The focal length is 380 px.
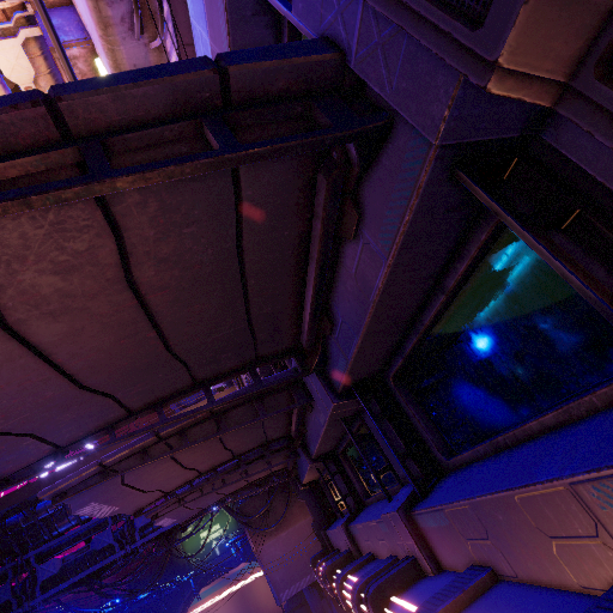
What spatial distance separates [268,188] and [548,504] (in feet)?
9.05

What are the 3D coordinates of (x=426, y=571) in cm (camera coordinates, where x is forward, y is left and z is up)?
(456, -143, -315)

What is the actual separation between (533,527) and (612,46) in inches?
108

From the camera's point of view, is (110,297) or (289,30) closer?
(110,297)

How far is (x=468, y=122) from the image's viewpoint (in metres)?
1.80

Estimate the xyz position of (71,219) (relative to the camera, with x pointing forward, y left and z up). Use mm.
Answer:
(2320, 1434, 528)

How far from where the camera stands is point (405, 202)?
2450mm

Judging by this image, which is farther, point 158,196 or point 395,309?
point 395,309

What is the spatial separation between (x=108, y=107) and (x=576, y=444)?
3.24 metres

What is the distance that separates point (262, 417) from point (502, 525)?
4.00 m

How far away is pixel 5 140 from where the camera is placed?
1832 mm

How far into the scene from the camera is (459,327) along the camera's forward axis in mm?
3602

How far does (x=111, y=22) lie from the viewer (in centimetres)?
488

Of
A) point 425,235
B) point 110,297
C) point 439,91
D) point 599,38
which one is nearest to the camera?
point 599,38

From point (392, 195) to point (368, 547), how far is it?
7736 millimetres

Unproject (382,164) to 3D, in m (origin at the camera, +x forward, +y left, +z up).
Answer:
(2.50, -0.49, 0.92)

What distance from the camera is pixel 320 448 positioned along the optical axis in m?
8.70

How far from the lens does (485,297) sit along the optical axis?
315 cm

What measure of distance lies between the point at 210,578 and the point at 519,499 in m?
61.0

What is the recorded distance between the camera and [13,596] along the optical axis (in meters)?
19.4

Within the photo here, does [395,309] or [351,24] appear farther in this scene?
[395,309]

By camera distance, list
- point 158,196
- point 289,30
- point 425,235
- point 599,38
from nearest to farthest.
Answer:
point 599,38 → point 158,196 → point 425,235 → point 289,30

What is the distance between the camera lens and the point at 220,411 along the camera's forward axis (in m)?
6.27
